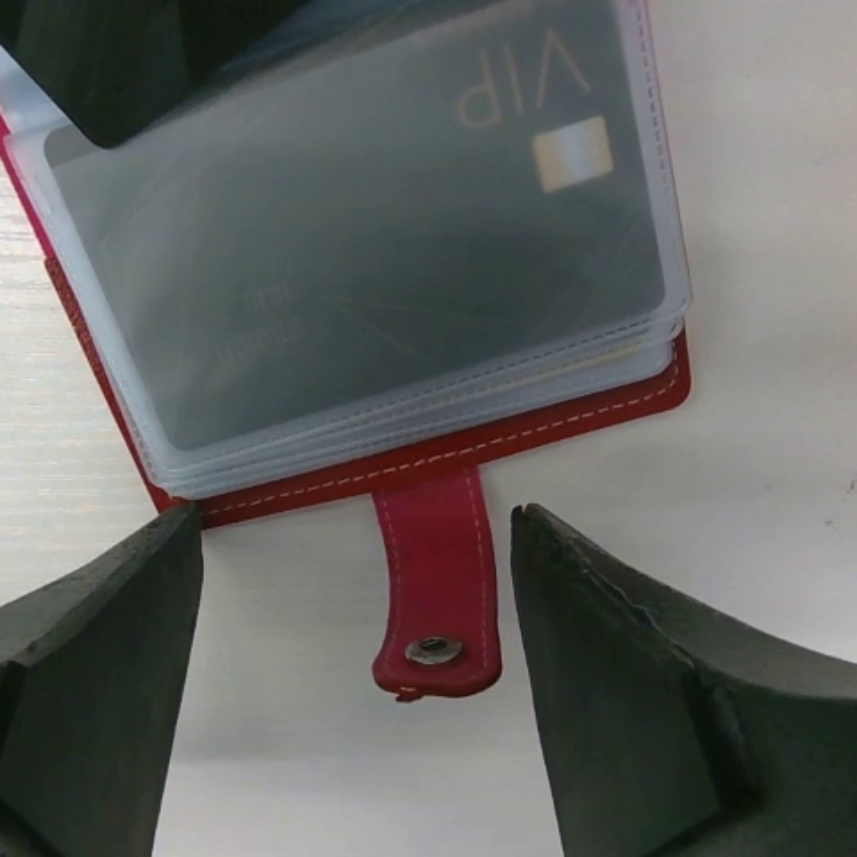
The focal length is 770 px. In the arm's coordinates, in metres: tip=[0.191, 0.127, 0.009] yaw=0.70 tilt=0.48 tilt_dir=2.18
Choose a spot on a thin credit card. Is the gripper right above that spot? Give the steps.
Thin credit card: at (368, 231)
Spot straight below the gripper: (352, 506)
Error right in the picture ≈ 0.002 m
Error up in the picture ≈ 0.056 m
Picture right, in the arm's axes = (cos(yaw), sin(yaw)) = (cos(0.70), sin(0.70)) = (0.765, 0.644)
Picture up, in the arm's axes = (-sin(yaw), cos(yaw)) = (-0.644, 0.765)
Move = error right × picture right + error up × picture up = 0.002 × (0.765, 0.644) + 0.056 × (-0.644, 0.765) = (-0.035, 0.044) m
New position = tip + move = (0.191, 0.127) + (-0.035, 0.044) = (0.156, 0.171) m
Length of the move = √((-0.035)² + 0.044²) = 0.056 m
Lined up (within 0.02 m)? 0.056 ≥ 0.02, so no
